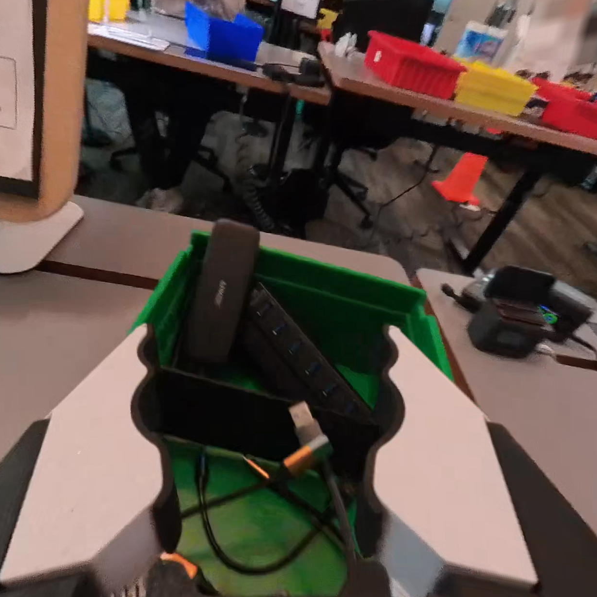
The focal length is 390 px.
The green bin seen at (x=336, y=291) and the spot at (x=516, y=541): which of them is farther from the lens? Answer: the green bin seen at (x=336, y=291)
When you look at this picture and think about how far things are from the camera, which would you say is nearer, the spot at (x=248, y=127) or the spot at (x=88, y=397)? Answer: the spot at (x=88, y=397)
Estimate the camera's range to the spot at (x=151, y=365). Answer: approx. 11.5 centimetres
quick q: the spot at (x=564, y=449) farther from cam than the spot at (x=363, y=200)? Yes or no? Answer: no
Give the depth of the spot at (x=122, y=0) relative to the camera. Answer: approx. 156.2 centimetres
